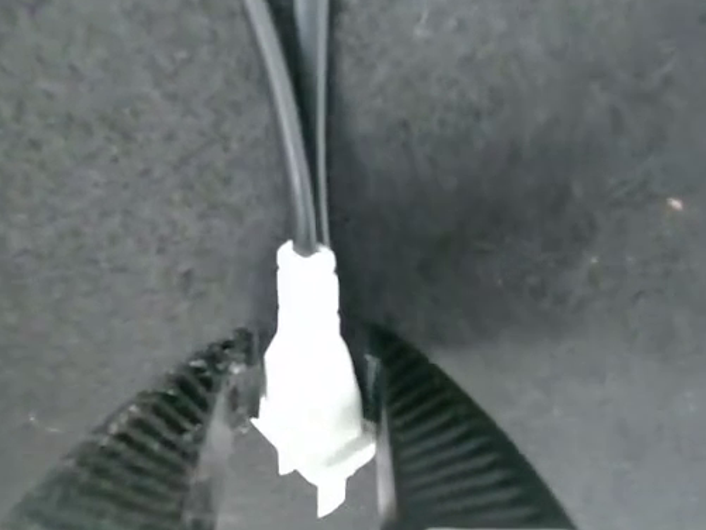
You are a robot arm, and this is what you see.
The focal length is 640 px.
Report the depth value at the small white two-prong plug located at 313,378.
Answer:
About 0.116 metres.
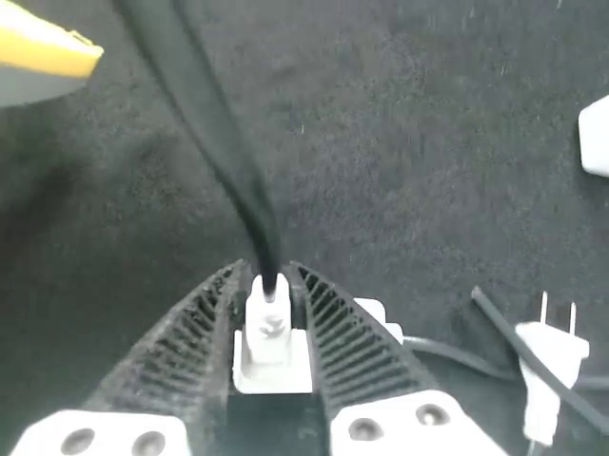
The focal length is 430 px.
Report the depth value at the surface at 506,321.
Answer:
About 0.166 metres.
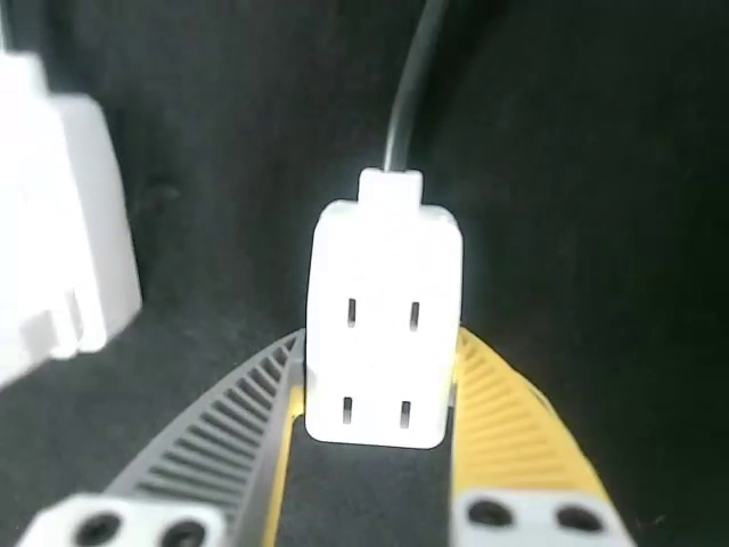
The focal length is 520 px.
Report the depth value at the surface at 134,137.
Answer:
About 0.108 metres.
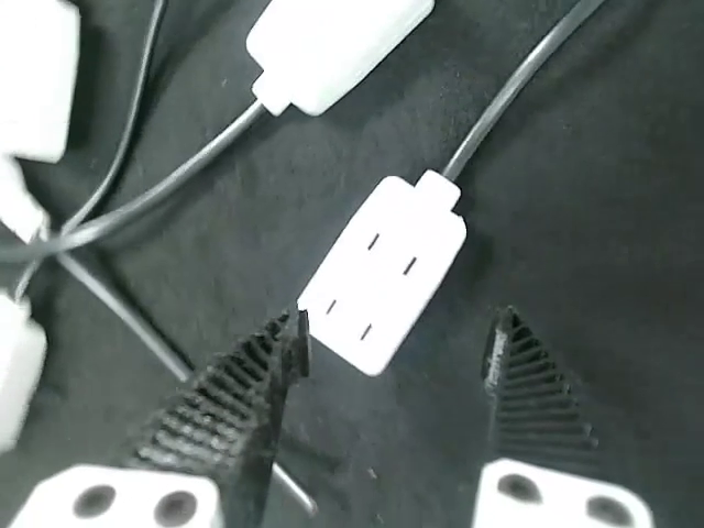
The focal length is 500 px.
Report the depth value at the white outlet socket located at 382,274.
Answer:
About 0.140 metres.
